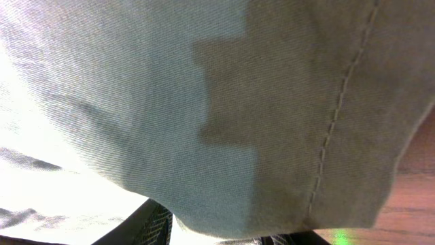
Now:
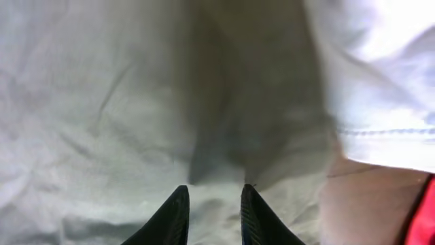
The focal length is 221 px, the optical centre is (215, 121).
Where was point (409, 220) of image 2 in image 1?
out of view
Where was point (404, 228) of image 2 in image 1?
out of view
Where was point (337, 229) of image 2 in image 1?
out of view
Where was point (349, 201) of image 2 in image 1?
out of view
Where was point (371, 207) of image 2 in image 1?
out of view
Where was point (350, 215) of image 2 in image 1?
out of view
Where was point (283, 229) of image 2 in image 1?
on the gripper
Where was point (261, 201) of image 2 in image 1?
on the gripper
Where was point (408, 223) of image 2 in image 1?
out of view
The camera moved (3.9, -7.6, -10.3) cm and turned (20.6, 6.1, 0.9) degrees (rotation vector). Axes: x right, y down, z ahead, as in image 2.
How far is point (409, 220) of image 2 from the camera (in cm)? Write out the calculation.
Same point in image 1: out of view, so can't triangulate
Estimated depth ≈ 12.7 cm
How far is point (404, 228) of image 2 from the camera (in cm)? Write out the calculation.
Same point in image 1: out of view, so can't triangulate
Estimated depth ≈ 12.9 cm
